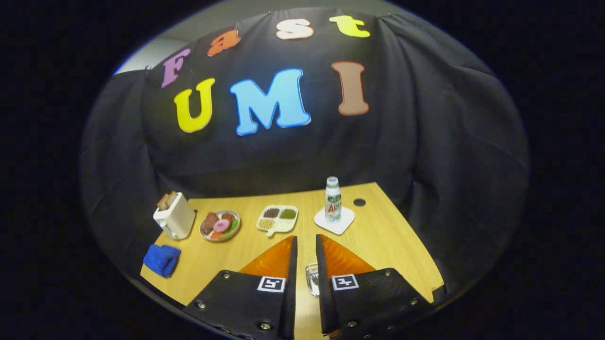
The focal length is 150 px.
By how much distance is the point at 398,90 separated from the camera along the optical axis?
0.53 metres

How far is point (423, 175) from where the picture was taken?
621mm

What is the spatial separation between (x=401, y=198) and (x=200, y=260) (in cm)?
104.3

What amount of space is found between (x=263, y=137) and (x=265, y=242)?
507 mm

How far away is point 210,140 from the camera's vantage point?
0.67m

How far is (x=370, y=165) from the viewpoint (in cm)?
72.0

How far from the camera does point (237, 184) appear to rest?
771 mm

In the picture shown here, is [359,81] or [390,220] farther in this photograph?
[359,81]

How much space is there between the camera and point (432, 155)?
53.7cm

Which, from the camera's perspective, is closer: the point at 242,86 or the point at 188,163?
the point at 242,86

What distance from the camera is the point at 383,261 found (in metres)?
0.34

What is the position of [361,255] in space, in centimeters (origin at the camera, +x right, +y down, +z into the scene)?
(16.1, 26.6, 37.9)

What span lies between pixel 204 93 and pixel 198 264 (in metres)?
0.87

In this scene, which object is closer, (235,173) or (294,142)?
(294,142)

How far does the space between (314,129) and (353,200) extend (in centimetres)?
39.7

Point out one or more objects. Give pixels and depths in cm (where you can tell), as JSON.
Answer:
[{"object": "cream divided dish", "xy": [277, 229], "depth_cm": 51.7}, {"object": "round plate", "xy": [235, 230], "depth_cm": 50.7}, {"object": "folded blue cloth", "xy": [162, 259]}, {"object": "white coaster", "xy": [347, 222], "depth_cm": 51.0}, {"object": "wooden table", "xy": [378, 236], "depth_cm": 43.3}, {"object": "small bottle", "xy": [333, 199], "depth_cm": 46.9}]

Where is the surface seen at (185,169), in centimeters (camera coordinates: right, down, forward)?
(-73.2, -4.5, 73.4)

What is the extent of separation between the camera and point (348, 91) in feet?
1.87
